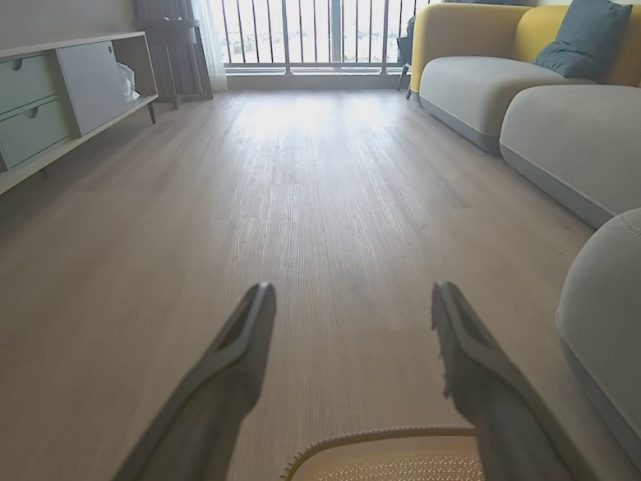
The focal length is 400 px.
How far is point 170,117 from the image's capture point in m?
2.582

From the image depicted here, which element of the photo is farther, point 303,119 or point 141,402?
point 303,119

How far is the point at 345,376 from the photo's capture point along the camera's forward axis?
74.1 centimetres

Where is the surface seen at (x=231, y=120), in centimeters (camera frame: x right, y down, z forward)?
(-52.4, -71.3, 248.4)

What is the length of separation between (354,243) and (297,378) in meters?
0.497

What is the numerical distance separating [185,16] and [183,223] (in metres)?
2.344

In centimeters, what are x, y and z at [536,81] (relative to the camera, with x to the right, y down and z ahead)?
(89.8, -66.7, 160.7)

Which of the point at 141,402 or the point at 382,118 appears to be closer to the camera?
the point at 141,402

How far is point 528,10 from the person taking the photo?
2343 millimetres

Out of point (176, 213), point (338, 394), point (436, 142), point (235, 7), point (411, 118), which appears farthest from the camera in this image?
point (235, 7)

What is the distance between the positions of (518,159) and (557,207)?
0.280 metres

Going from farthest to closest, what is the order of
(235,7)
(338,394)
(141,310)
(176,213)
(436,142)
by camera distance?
(235,7) → (436,142) → (176,213) → (141,310) → (338,394)

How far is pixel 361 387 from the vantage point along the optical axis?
0.718 meters

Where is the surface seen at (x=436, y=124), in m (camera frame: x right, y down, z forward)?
(0.662, -0.665, 2.272)

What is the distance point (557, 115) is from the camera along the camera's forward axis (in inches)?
49.85

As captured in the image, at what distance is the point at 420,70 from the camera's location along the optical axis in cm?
265.3

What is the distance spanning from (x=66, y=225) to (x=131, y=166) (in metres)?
0.534

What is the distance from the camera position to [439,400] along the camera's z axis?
26.85 inches

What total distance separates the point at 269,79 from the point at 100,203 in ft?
7.214

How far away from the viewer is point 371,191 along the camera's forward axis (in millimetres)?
1476

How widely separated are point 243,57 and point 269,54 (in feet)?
0.707

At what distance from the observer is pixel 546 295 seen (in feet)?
3.030
